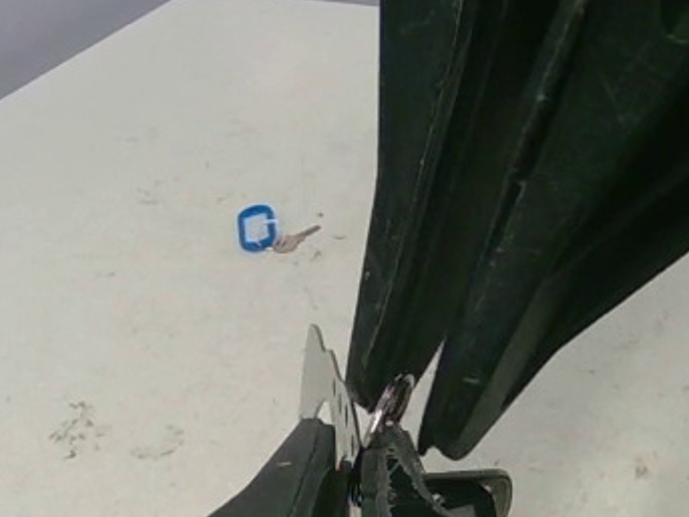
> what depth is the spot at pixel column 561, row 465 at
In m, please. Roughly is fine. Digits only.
0.36
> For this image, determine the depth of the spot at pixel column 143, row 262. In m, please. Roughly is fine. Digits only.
0.54
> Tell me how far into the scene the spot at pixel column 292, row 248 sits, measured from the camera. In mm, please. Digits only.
524
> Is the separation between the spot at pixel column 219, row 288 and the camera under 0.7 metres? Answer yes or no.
Yes
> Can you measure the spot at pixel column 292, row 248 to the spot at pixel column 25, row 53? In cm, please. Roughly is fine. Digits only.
44
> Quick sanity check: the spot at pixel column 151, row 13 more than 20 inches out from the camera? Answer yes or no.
Yes
